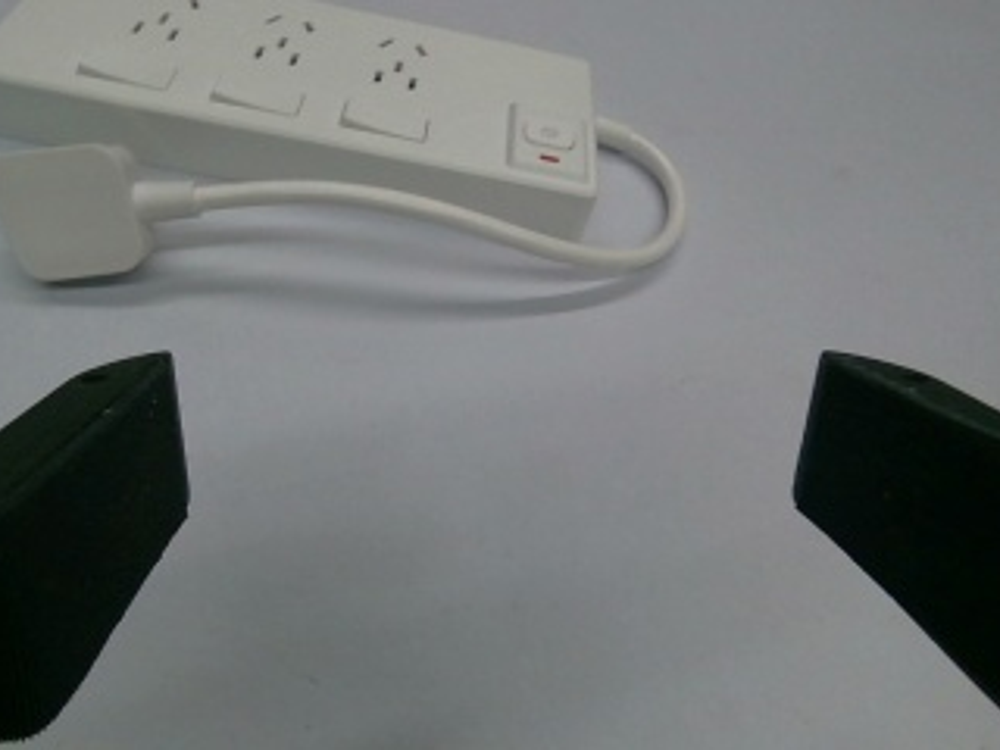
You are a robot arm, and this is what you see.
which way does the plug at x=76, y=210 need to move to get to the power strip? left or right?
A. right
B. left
A
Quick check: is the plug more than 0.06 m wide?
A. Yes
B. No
B
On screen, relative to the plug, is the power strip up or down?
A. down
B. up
B
